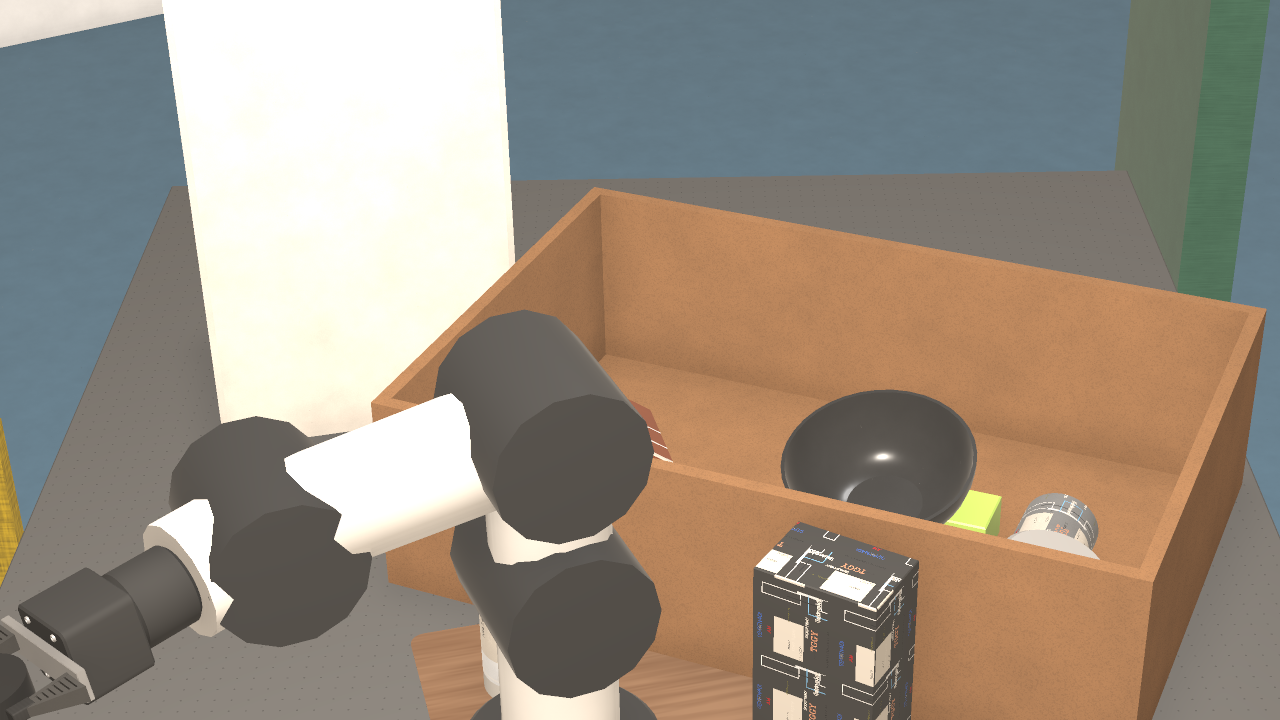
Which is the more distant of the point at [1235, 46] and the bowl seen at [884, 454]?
the point at [1235, 46]
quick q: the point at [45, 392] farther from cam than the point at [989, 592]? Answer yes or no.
yes
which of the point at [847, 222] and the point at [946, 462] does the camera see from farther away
the point at [847, 222]
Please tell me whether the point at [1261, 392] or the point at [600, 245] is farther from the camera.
the point at [1261, 392]
